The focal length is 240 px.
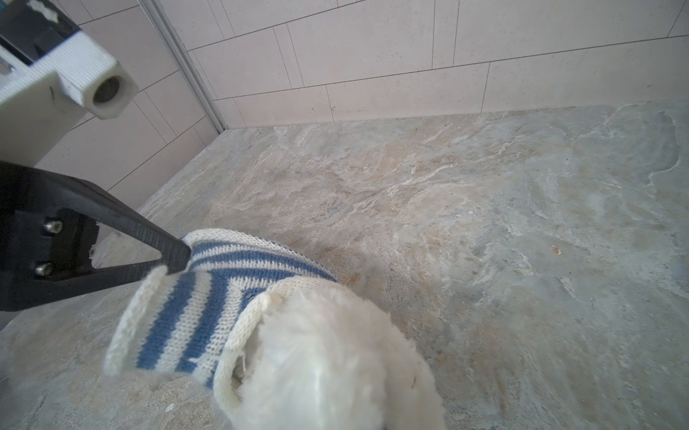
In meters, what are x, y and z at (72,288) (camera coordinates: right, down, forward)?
(-0.138, 0.028, 0.129)

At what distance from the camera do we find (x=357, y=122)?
22.30 inches

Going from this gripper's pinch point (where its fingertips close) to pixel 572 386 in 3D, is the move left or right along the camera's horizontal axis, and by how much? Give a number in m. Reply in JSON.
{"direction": "right", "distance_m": 0.193}

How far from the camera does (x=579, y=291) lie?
0.760ft

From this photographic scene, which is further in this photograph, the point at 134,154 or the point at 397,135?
the point at 134,154

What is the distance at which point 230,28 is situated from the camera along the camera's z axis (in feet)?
1.871

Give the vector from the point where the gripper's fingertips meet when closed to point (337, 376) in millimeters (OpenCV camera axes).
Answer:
(3, 1, -1)

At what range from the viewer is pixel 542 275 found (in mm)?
249

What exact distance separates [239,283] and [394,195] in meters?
0.293

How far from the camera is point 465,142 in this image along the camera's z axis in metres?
0.419

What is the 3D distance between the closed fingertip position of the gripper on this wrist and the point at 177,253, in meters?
0.119

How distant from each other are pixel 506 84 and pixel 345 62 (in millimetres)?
317

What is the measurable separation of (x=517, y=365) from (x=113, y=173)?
2.661 ft

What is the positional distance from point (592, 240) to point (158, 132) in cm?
87.8

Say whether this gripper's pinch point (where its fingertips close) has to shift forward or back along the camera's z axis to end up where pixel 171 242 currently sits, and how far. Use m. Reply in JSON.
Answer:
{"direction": "forward", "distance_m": 0.057}

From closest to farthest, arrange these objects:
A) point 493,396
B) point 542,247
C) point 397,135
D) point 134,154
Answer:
point 493,396 < point 542,247 < point 397,135 < point 134,154

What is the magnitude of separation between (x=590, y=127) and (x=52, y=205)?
23.57 inches

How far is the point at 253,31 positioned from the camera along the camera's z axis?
1.822 ft

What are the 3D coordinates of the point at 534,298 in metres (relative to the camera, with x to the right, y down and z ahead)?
(0.199, 0.061, 0.238)

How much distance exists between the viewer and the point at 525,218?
0.970 feet

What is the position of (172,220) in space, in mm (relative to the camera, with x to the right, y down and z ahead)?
(-323, -21, 493)

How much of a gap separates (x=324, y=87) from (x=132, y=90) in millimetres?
500

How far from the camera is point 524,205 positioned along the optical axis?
30.8 centimetres

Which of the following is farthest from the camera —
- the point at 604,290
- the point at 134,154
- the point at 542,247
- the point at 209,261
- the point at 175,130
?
the point at 175,130

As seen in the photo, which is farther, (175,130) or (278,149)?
(175,130)

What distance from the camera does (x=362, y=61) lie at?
1.679 ft
